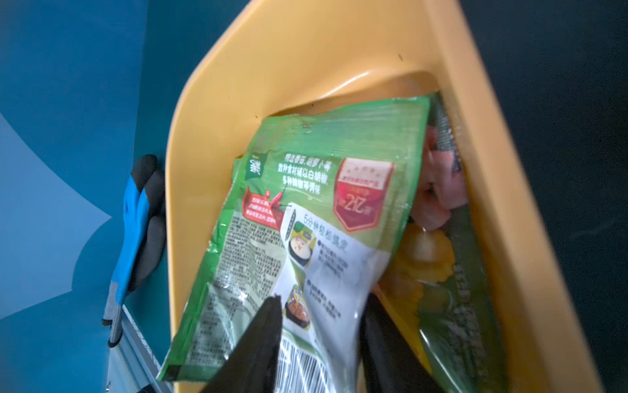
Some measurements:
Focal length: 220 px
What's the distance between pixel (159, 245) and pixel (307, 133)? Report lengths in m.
Straight line: 0.295 meters.

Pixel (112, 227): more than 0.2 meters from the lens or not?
Yes.

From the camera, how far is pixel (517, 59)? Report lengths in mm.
Roughly 94 millimeters from the viewpoint.

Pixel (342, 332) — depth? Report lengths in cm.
Approximately 7.7 centimeters.

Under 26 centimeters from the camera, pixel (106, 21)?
No.

